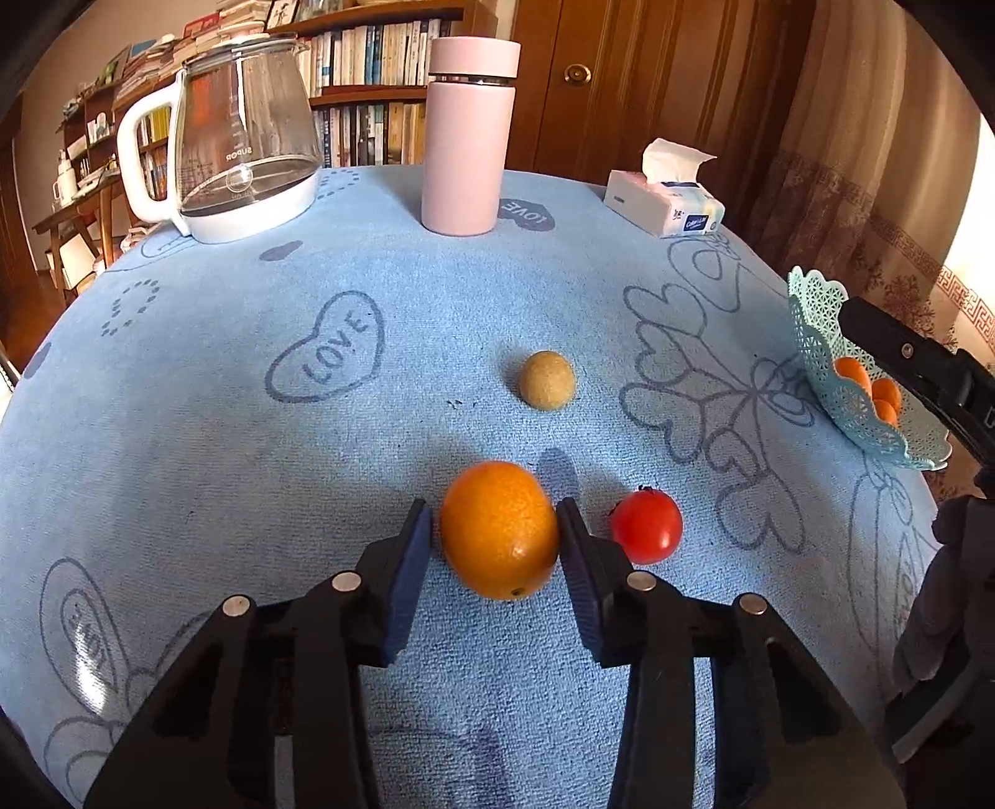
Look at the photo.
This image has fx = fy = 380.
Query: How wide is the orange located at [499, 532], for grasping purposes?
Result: 3 cm
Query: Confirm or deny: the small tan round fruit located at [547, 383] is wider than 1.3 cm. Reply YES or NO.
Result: YES
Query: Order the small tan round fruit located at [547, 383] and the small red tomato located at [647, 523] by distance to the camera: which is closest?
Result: The small red tomato
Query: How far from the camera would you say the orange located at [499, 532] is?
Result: 10 cm
